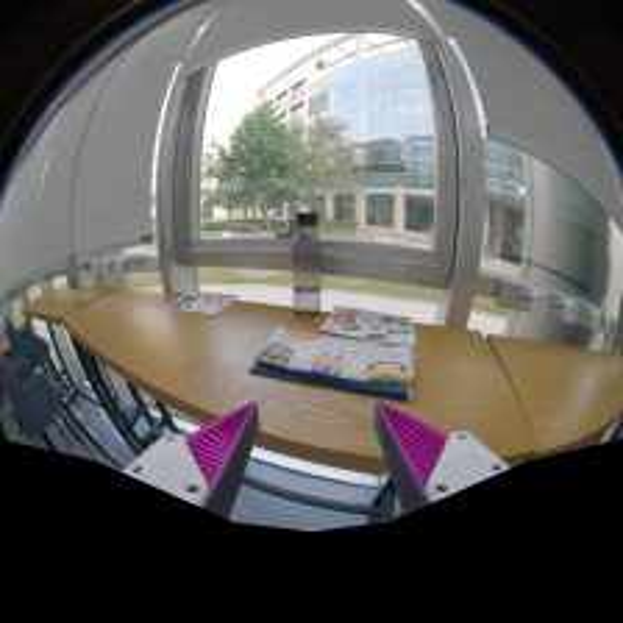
Prompt: How far from the camera would you say point <343, 215> is? Give it in centimetres. No need to be exact.
Response: 58 cm.

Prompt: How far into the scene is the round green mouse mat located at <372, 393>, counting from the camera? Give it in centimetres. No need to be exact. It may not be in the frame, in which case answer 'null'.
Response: null

Prompt: Find a long wooden counter. Give the pixel, then the depth in centimetres. It may not be in the frame, in which case answer 'null'.
Response: <196, 357>, 34 cm

Prompt: Locate the tall cylindrical bottle and estimate the distance from the camera (centimetres). It may not be in the frame, in which case answer 'null'.
Response: <307, 273>, 47 cm

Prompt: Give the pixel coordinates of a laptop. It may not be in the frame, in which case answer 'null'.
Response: null

Prompt: depth check: point <221, 198> vs point <404, 257>, which is farther
Response: Point <221, 198> is further.

